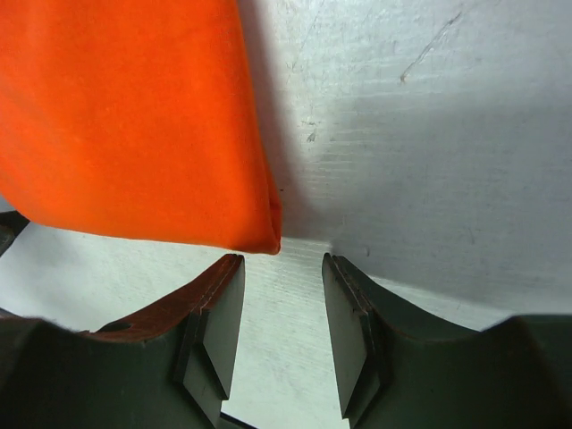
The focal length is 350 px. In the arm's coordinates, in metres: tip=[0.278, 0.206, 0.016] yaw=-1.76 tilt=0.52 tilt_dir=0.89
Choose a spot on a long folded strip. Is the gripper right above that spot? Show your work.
Long folded strip: pixel (135, 117)
Spot straight below the gripper: (294, 246)
Error right in the picture ≈ -0.062 m
Error up in the picture ≈ 0.054 m
Picture right, in the arm's axes = (cos(yaw), sin(yaw)) = (cos(-1.76), sin(-1.76)) = (-0.188, -0.982)
Picture up, in the arm's axes = (-sin(yaw), cos(yaw)) = (0.982, -0.188)
Move = error right × picture right + error up × picture up = -0.062 × (-0.188, -0.982) + 0.054 × (0.982, -0.188) = (0.065, 0.051) m
New position = tip + move = (0.278, 0.206) + (0.065, 0.051) = (0.343, 0.257) m
Distance to move = √(0.065² + 0.051²) = 0.083 m
Lined up (within 0.02 m)? 0.083 ≥ 0.02, so no
